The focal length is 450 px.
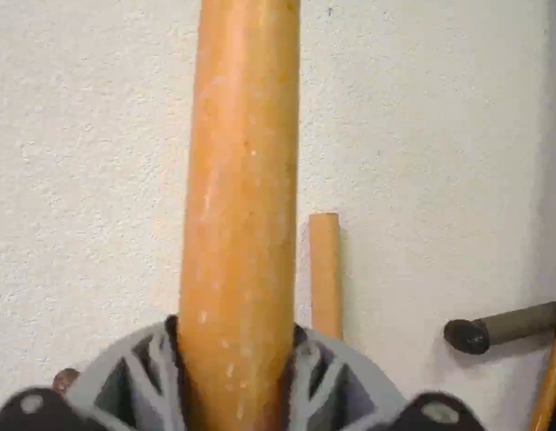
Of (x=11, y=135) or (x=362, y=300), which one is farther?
(x=362, y=300)

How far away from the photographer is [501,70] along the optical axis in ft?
1.779

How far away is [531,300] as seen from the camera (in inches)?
23.32

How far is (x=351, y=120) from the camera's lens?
0.479 metres

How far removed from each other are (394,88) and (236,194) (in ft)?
1.425

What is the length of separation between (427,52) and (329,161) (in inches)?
6.95

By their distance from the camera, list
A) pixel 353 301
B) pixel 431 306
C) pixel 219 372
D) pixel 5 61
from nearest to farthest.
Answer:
pixel 219 372, pixel 5 61, pixel 353 301, pixel 431 306

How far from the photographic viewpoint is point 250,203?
0.345 feet

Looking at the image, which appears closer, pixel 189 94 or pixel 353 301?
pixel 189 94

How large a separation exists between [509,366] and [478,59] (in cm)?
39.9

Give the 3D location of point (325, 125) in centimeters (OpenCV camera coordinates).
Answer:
(5.1, -9.3, 46.9)

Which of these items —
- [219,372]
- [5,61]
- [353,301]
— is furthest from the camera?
[353,301]

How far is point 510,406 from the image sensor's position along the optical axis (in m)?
0.600

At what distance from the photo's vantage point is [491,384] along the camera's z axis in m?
0.583

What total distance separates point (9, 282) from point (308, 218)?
29.8 cm

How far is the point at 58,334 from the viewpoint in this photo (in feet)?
1.296

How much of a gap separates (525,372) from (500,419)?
0.073 metres

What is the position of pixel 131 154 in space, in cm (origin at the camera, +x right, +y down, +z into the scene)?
(-13.5, -5.7, 40.4)

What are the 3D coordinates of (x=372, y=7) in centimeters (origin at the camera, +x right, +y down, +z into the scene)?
(10.6, -22.6, 47.6)

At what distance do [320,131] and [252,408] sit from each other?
39.1 cm

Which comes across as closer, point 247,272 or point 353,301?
point 247,272

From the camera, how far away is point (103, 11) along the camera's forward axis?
0.383m

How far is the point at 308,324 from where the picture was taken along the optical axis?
480mm
